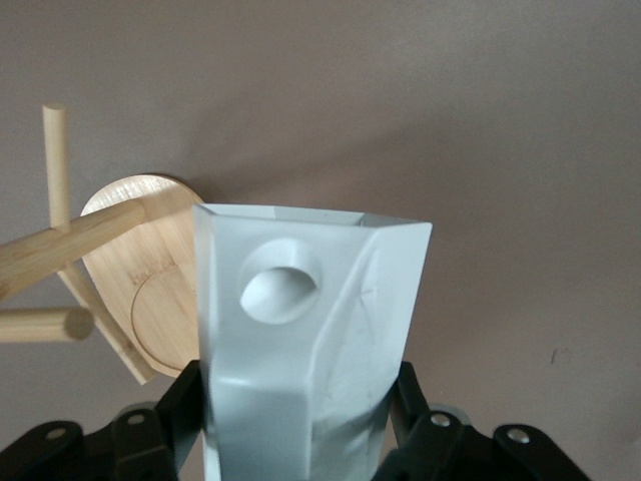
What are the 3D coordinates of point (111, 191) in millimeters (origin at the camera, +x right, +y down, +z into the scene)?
(-195, -49, 355)

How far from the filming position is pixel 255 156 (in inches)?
14.61

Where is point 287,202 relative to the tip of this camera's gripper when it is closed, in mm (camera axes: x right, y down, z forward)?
(-25, -104, 221)

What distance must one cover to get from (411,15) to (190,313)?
14.00 inches

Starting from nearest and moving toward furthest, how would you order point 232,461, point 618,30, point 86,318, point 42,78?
point 86,318
point 232,461
point 42,78
point 618,30

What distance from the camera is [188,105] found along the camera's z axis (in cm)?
35.4

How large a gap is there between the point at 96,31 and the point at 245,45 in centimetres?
12.7

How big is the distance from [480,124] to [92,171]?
37.7cm

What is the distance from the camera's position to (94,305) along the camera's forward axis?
0.228 meters

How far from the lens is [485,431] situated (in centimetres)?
48.3

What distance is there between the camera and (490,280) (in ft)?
1.414

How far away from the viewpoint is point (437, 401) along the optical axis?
1.522ft

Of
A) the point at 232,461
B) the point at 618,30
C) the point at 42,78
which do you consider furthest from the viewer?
the point at 618,30

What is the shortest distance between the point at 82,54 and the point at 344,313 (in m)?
0.354

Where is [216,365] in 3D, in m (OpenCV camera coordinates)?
(-0.034, 0.038, 0.122)

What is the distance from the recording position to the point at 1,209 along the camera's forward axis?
35.9 cm

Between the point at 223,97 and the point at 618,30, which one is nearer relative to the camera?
the point at 223,97

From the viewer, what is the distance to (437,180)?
39.7 centimetres

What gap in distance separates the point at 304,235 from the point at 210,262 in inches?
1.21

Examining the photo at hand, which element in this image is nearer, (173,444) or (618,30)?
(173,444)

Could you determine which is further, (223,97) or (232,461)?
(223,97)

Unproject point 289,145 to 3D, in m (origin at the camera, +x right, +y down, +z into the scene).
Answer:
(-0.032, -0.095, 0.372)

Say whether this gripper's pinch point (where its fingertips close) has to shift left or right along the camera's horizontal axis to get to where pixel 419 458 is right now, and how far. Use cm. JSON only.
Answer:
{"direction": "right", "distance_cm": 3.2}

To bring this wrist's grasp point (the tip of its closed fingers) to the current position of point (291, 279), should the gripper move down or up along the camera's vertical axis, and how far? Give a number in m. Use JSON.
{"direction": "up", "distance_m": 0.051}

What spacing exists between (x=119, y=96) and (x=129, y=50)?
4.0 cm

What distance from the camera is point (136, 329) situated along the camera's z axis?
391 mm

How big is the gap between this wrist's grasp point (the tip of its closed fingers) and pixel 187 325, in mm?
265
